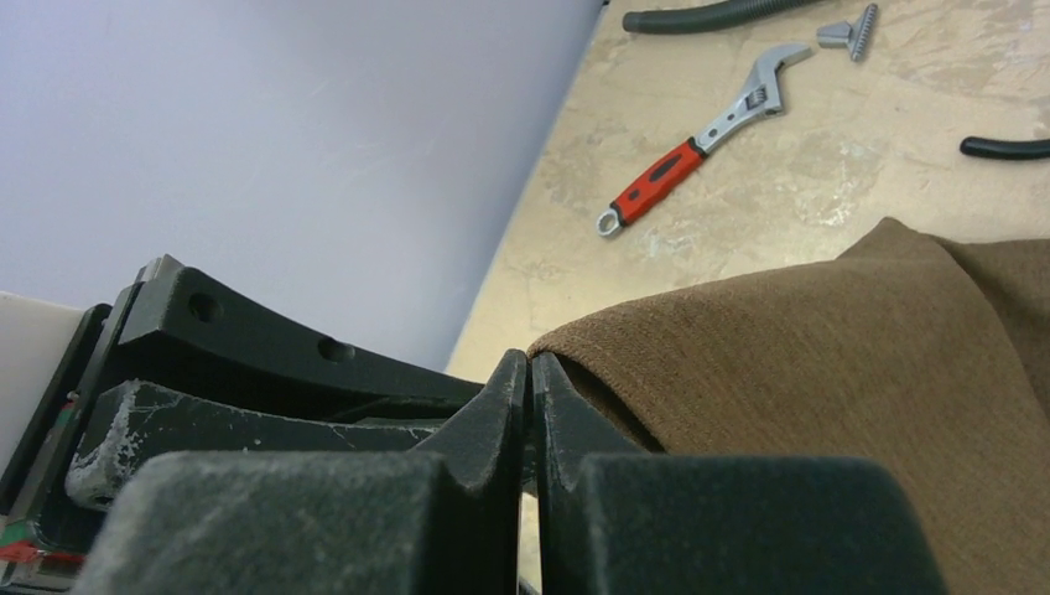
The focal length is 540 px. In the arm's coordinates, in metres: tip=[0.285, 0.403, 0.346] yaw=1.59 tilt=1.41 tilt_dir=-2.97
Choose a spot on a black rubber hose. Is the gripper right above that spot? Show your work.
Black rubber hose: pixel (978, 148)
Spot straight below the gripper: (848, 483)
Gap right in the image ~ 0.136 m
Gap up in the image ~ 0.207 m
Image right, in the arm's axes = (cos(yaw), sin(yaw)) = (cos(1.59), sin(1.59)) = (-0.019, 1.000)
Image up, in the arm's axes = (-sin(yaw), cos(yaw)) = (-1.000, -0.019)
Move = gap right * image right + gap up * image up = 0.136 * (-0.019, 1.000) + 0.207 * (-1.000, -0.019) = (-0.210, 0.132) m
New position = tip + move = (0.285, 0.403) + (-0.210, 0.132) = (0.075, 0.535) m
Distance to move = sqrt((-0.210)**2 + 0.132**2) = 0.248 m
Lined up (within 0.02 m)? 0.248 >= 0.02, so no
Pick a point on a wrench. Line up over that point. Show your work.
Wrench: pixel (755, 105)
Spot straight below the gripper: (848, 483)
Gap right in the image ~ 0.005 m (measured in the arm's xy plane; from this camera angle, the point appears left of the landing spot)
Gap up in the image ~ 0.329 m
Image right, in the arm's axes = (cos(yaw), sin(yaw)) = (cos(1.59), sin(1.59)) = (-0.019, 1.000)
Image up, in the arm's axes = (-sin(yaw), cos(yaw)) = (-1.000, -0.019)
Move = gap right * image right + gap up * image up = 0.005 * (-0.019, 1.000) + 0.329 * (-1.000, -0.019) = (-0.329, -0.001) m
New position = tip + move = (0.285, 0.403) + (-0.329, -0.001) = (-0.044, 0.402) m
Distance to move = sqrt((-0.329)**2 + (-0.001)**2) = 0.329 m
Lined up before the move (within 0.02 m)? 0.329 >= 0.02, so no
